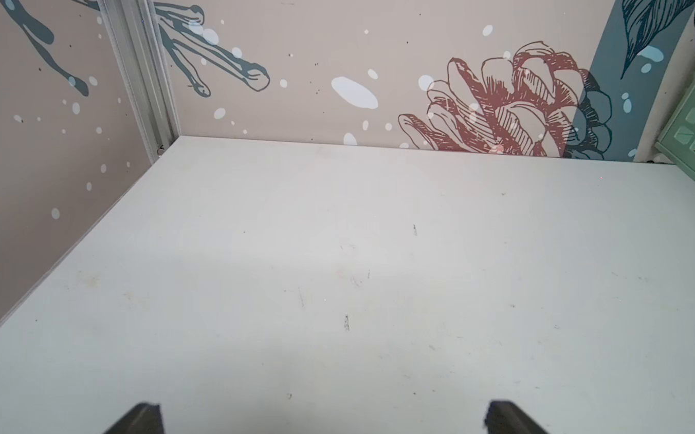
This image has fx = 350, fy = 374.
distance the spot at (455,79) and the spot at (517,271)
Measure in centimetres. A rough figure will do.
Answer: 26 centimetres
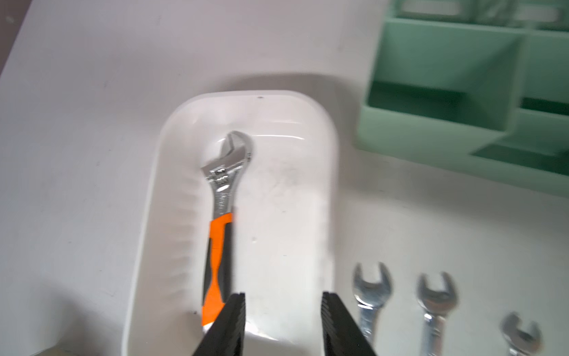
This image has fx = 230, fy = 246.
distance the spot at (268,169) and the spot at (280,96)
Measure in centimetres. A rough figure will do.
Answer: 7 centimetres
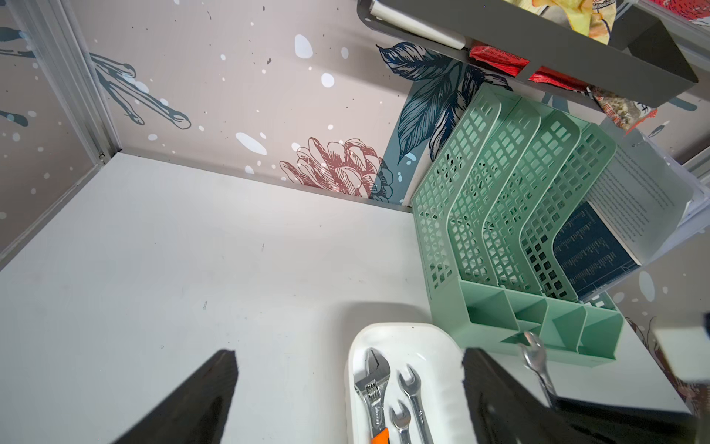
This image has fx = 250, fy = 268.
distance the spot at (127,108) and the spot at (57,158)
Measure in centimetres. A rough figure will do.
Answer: 13 centimetres
